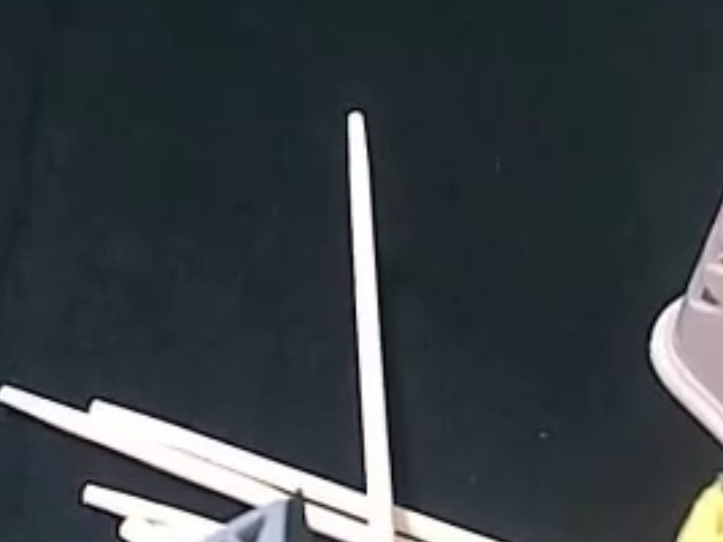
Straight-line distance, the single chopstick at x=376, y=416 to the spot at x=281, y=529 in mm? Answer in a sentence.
The straight-line distance between the single chopstick at x=376, y=416 and the spot at x=281, y=529 is 175mm.
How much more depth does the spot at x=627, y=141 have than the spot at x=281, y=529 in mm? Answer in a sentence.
The spot at x=627, y=141 sits deeper in the scene than the spot at x=281, y=529, by 231mm.
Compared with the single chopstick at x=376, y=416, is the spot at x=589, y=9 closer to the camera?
no
